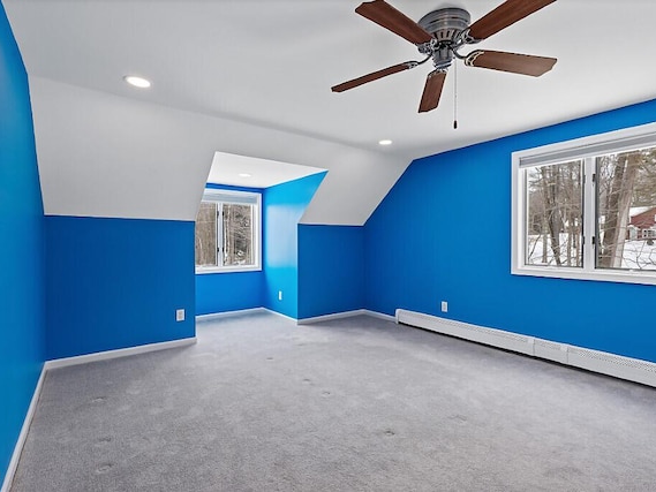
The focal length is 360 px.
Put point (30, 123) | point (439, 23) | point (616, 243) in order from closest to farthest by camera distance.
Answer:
point (439, 23) < point (30, 123) < point (616, 243)

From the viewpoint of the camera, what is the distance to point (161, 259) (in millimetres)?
4046

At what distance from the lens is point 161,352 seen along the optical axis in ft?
12.9

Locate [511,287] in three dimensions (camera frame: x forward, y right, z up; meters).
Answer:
(3.81, 1.96, -0.44)

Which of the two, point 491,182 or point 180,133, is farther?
point 491,182

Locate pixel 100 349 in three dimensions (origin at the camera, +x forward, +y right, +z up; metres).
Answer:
(3.68, -2.26, -1.03)

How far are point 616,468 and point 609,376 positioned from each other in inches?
59.5

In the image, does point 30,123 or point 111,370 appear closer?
point 30,123

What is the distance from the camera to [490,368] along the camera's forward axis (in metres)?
3.32

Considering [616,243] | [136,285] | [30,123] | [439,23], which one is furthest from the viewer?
[136,285]

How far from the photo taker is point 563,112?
123 inches

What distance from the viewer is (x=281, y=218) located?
217 inches

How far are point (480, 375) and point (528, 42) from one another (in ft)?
8.39

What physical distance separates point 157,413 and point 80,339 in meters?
1.65

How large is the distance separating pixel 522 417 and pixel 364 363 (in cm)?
146

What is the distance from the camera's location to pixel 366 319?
17.6ft

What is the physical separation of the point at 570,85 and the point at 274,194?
4076 mm

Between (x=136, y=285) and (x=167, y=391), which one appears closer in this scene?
(x=167, y=391)

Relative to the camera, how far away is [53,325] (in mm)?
3467

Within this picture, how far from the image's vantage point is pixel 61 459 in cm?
201

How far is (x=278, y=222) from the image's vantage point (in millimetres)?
5600

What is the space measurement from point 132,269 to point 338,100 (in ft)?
8.94

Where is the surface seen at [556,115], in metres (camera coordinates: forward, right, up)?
(3.22, 2.06, 1.18)
